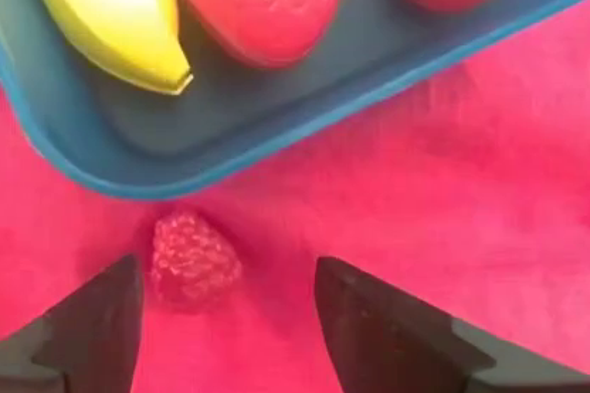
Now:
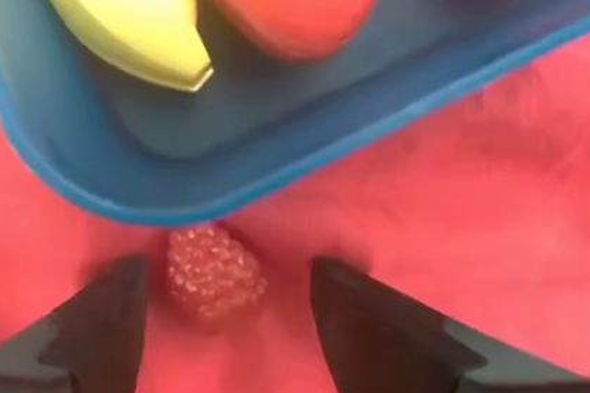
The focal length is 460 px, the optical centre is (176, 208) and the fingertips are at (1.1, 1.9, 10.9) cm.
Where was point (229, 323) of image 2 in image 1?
[209, 303]
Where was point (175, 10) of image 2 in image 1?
[158, 23]
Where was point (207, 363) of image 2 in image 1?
[190, 340]
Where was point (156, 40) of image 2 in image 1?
[142, 48]
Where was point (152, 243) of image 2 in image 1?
[140, 231]
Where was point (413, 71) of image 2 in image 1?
[367, 80]
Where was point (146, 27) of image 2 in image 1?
[134, 38]
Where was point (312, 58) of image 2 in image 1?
[278, 67]
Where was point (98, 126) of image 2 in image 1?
[91, 125]
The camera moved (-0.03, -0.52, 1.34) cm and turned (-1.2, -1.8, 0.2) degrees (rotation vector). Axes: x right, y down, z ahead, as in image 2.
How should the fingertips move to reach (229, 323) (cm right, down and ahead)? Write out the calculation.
Same point in image 1: (209, 303)
Lens distortion: small
With the camera's turn undone = (209, 303) rotated by (1.2, 1.8, -0.2) degrees = (224, 293)
Disparity in y = 293 - 323 = -30 px
Pixels from centre = 293 - 208 = 85 px
Depth = (focal length * move down - pixels from centre * move ahead) / disparity = (460 * (-0.52) - 85 * 1.34) / (-30) = (-239.2 - 113.9) / (-30) = -353.1 / (-30) = 11.8 cm
Right of the camera = (x - centre x) * depth / focal length = (229 - 176) * 11.8 / 460 = 1.4 cm
Down from the camera = (y - centre y) * depth / focal length = (323 - 208) * 11.8 / 460 = 3.0 cm
Offset = (right, down, depth) - fingertips = (1.4, 3.0, 11.8) - (1.1, 1.9, 10.9) = (0.3, 1.1, 0.9) cm
Between the fingers? maybe
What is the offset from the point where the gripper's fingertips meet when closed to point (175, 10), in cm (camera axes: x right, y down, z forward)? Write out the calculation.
Same point in image 1: (158, 23)
Lens distortion: small
With the camera's turn undone = (158, 23) rotated by (1.2, 1.8, -0.2) degrees = (172, 12)
Disparity in x = 172 - 175 = -3 px, too small to triangulate
Estimated depth ~ 8.9 cm
Right of the camera = (x - centre x) * depth / focal length = (175 - 176) * 8.9 / 460 = 0.0 cm
Down from the camera = (y - centre y) * depth / focal length = (10 - 208) * 8.9 / 460 = -3.8 cm
Offset = (right, down, depth) - fingertips = (0.0, -3.8, 8.9) - (1.1, 1.9, 10.9) = (-1.1, -5.7, -2.0) cm
Between the fingers? no
